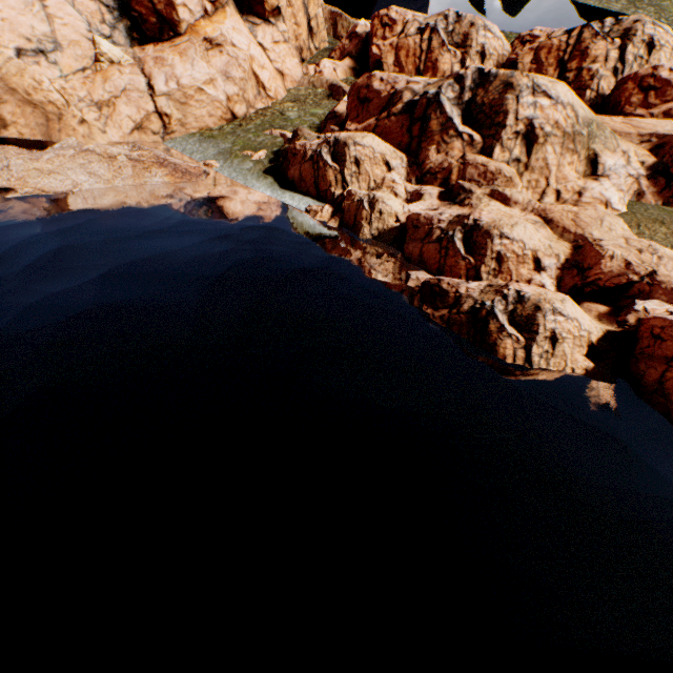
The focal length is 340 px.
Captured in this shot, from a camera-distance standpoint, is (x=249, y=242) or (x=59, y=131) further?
(x=59, y=131)

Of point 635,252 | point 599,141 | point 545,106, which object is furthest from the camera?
point 599,141

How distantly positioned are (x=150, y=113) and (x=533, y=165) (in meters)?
33.7

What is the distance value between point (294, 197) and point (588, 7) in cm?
8944

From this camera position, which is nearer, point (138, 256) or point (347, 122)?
point (138, 256)

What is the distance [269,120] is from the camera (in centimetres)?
3425

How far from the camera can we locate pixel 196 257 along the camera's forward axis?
16078 millimetres

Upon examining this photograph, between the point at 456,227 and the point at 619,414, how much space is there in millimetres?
10574

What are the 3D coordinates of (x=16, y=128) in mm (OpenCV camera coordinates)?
(-25677, -16654, 26984)

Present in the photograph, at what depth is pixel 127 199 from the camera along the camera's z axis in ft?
67.1

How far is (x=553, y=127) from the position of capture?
68.2 feet

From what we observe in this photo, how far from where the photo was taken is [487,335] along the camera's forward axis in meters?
13.5

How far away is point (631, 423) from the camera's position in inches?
451

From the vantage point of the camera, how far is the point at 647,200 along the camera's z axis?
71.5 feet

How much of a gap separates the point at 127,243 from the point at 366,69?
1787 inches

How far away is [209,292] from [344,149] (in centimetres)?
1498

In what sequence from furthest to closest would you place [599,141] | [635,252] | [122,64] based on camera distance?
1. [122,64]
2. [599,141]
3. [635,252]

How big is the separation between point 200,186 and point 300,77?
29.4 meters

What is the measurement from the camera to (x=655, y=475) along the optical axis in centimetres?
986

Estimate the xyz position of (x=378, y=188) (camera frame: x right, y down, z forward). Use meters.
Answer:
(2.83, -10.07, 22.94)

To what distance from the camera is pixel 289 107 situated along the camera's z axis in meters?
36.9

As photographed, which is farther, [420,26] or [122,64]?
[420,26]

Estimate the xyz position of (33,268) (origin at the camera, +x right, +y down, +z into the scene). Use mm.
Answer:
(-12171, -2721, 13500)
